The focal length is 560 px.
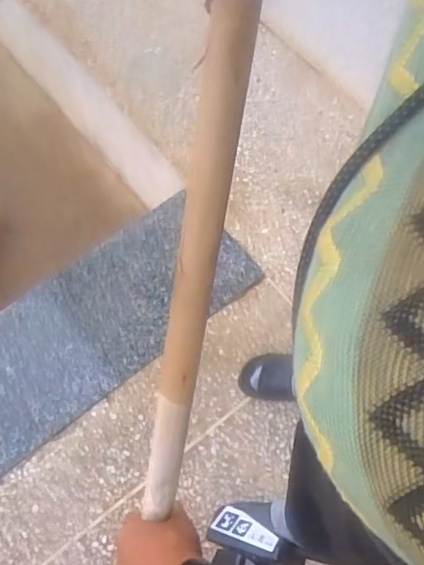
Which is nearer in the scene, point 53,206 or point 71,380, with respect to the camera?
point 71,380

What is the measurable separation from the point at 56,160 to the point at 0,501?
1.231 meters

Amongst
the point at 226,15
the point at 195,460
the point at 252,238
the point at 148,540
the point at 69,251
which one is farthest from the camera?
the point at 69,251

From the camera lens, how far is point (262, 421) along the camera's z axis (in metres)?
1.178

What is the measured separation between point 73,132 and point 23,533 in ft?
4.375

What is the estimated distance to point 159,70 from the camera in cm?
149.5

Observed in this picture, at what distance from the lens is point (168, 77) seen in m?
1.486

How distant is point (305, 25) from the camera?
143.2 centimetres

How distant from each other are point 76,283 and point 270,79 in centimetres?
75.9

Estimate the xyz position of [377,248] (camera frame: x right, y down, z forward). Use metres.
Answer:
(0.048, -0.010, 0.164)

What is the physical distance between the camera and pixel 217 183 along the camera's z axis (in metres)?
0.345

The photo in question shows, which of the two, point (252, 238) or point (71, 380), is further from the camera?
point (252, 238)

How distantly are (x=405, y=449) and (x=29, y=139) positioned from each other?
6.621ft

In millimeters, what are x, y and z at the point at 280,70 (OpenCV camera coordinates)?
(184, -577, 1538)

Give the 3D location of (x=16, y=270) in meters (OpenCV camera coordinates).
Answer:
(-0.639, -0.039, 1.806)

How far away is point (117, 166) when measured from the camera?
1793mm

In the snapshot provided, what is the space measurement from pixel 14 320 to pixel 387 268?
1.169 metres

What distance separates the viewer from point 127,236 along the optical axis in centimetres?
132.0

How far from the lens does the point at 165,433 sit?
431mm

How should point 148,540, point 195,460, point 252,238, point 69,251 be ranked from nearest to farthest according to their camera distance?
1. point 148,540
2. point 195,460
3. point 252,238
4. point 69,251

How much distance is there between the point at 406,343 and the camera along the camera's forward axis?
0.487ft

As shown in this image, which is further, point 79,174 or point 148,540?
point 79,174

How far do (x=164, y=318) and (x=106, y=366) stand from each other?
0.169 m
